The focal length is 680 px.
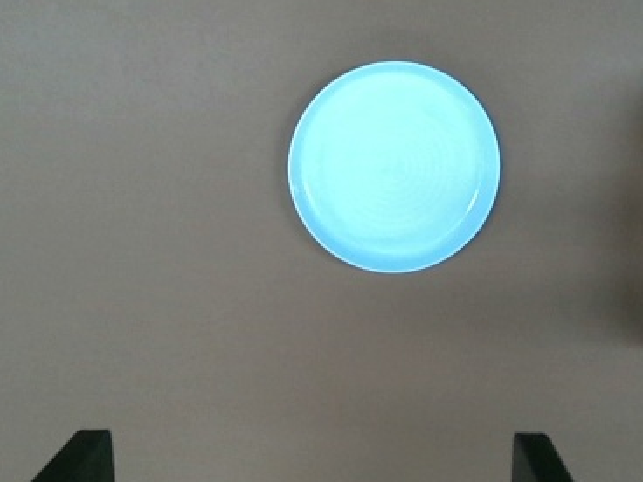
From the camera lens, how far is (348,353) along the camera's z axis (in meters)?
0.644

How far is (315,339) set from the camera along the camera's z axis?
2.106ft

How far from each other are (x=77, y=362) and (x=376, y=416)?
0.941 ft

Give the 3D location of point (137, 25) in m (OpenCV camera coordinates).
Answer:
(-0.161, -0.189, 0.592)

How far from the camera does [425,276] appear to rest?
2.062 feet

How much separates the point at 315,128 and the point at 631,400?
0.401 m

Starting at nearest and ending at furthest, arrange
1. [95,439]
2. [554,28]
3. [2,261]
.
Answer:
1. [95,439]
2. [554,28]
3. [2,261]

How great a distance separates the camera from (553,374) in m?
0.643

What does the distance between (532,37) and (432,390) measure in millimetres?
339

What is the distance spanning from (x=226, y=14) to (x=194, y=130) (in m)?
0.105

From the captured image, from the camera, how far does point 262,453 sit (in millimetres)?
664

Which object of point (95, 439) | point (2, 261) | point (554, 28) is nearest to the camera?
point (95, 439)

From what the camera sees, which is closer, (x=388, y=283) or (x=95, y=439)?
(x=95, y=439)

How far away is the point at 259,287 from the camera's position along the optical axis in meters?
0.634

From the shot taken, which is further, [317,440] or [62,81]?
[317,440]

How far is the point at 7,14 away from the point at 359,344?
430mm

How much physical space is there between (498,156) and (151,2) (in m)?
0.332

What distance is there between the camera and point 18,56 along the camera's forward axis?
0.600 metres

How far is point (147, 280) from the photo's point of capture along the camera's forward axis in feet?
2.084

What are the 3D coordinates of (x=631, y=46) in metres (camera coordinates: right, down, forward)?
(0.278, -0.174, 0.585)

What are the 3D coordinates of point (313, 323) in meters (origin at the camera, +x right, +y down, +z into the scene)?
(-0.007, 0.077, 0.639)

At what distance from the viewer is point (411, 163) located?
60.3cm

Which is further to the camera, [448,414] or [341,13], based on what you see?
[448,414]
